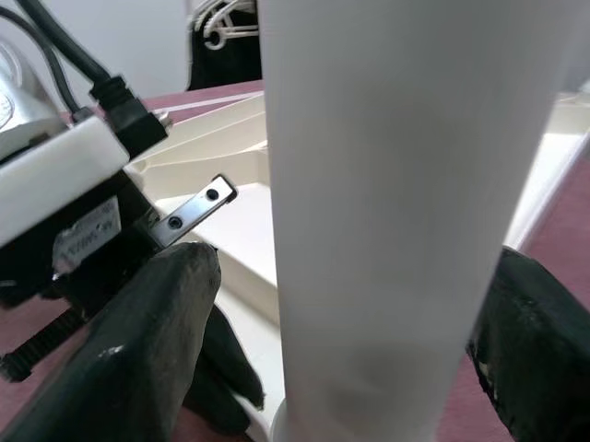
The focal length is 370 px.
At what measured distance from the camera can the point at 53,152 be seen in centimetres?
9.4

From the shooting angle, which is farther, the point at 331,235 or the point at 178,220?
the point at 178,220

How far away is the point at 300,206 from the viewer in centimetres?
6.2

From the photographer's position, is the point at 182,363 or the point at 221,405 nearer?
the point at 182,363

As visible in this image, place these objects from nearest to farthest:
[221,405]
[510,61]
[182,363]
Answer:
1. [510,61]
2. [182,363]
3. [221,405]

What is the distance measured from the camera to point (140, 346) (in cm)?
5.7

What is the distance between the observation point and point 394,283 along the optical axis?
2.38 inches

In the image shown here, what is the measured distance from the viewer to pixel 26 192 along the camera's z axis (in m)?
0.09

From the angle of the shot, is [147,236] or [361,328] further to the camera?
[147,236]

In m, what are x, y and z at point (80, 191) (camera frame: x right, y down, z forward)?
(-0.058, -0.007, 0.099)

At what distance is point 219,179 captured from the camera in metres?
0.15

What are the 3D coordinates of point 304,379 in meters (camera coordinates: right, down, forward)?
(0.002, 0.036, 0.082)

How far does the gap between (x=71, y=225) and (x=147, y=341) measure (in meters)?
0.07

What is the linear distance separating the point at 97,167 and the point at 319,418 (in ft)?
0.28

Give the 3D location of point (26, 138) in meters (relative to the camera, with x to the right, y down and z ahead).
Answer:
(-0.078, -0.022, 0.106)

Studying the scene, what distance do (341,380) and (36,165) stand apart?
8.9 cm

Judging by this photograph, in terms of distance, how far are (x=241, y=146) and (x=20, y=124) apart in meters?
0.29

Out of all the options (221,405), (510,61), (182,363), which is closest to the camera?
(510,61)

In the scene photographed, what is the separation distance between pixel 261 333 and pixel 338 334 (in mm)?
132

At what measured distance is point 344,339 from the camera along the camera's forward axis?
0.224ft

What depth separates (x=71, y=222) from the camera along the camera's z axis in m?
0.11

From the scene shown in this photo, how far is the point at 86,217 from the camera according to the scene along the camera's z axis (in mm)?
110

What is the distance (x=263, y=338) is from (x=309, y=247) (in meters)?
0.14
